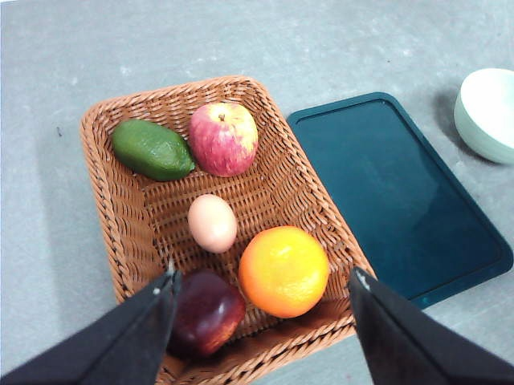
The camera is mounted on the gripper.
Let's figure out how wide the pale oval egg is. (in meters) 0.044
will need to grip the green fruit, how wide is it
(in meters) 0.052
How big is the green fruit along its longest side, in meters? 0.085
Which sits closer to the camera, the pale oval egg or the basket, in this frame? pale oval egg
